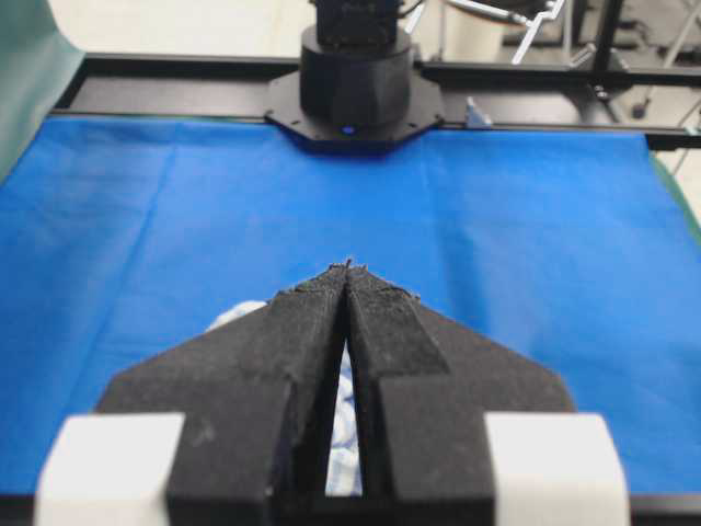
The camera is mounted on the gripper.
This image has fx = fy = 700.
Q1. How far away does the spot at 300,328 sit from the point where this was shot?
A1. 11.5 cm

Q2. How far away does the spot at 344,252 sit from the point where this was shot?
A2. 63.2 cm

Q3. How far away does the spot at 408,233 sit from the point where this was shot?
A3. 66.2 cm

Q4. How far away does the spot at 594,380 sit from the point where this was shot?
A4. 51.4 cm

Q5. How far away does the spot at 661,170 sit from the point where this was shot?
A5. 77.7 cm

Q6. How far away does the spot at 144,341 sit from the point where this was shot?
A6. 53.0 cm

